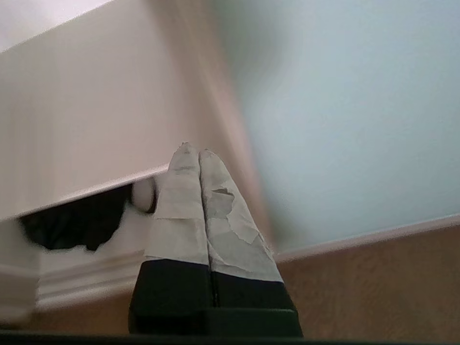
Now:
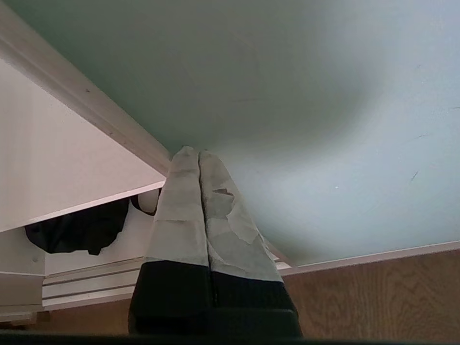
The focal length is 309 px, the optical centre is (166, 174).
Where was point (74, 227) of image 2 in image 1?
[74, 225]
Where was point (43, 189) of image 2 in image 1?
[69, 172]
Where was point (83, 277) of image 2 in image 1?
[79, 273]
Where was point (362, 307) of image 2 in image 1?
[332, 288]
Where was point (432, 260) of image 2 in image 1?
[386, 246]
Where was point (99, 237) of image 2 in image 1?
[97, 233]
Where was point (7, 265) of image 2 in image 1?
[8, 261]
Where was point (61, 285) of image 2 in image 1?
[57, 282]
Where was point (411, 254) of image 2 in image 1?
[369, 242]
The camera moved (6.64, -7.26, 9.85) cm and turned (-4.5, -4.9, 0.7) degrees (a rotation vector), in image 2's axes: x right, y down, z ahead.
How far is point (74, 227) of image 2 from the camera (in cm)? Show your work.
Match in image 1: (74, 225)
Lens distortion: small
Without the rotation = (74, 225) rotated by (4.5, 4.9, -0.7) degrees = (103, 200)
Disparity in x = 103 - 74 = 29 px
Pixels from centre = 103 - 166 = -63 px
Depth = (focal length * move right - pixels from centre * move ahead) / disparity = (309 * 6.64 - (-63) * 9.85) / 29 = (2051.76 - (-620.55)) / 29 = 2672.31 / 29 = 92.1 cm
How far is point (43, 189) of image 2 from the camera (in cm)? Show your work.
Match in image 1: (69, 172)
Lens distortion: small
Without the rotation = (69, 172) rotated by (4.5, 4.9, -0.7) degrees = (97, 149)
Disparity in x = 97 - 43 = 54 px
Pixels from centre = 97 - 166 = -69 px
Depth = (focal length * move right - pixels from centre * move ahead) / disparity = (309 * 6.64 - (-69) * 9.85) / 54 = (2051.76 - (-679.65)) / 54 = 2731.41 / 54 = 50.6 cm
